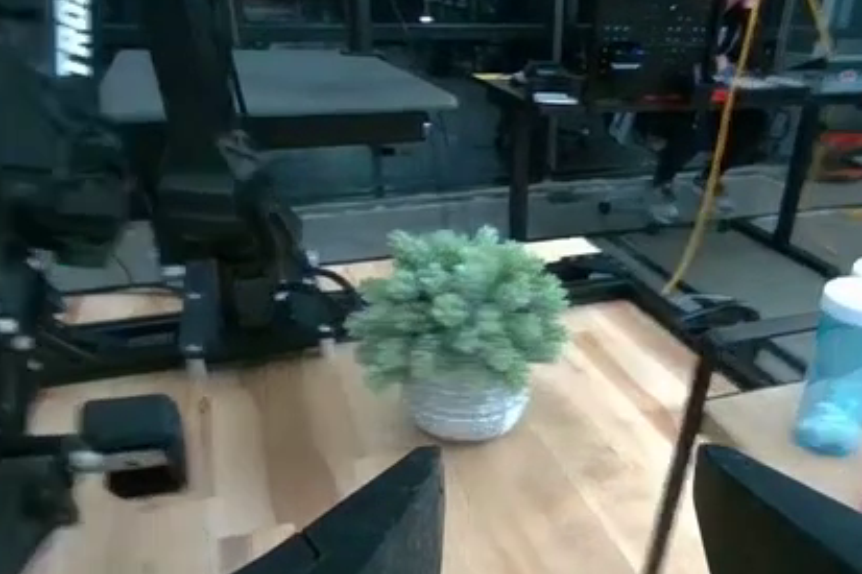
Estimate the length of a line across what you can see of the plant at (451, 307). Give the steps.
Physical size ≈ 13.3 cm
Edge pixels: (366, 307), (564, 307)
Size in the image = 564 − 366 = 198 px
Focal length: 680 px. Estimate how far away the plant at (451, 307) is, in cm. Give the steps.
Depth = focal length × physical size / size in the image = 680 × 13.3 / 198 = 45.7 cm
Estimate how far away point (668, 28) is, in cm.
222.2
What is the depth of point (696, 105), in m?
2.35
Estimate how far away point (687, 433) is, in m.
0.29
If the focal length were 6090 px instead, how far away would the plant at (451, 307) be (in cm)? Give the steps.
Depth = focal length × physical size / size in the image = 6090 × 13.3 / 198 = 409.1 cm
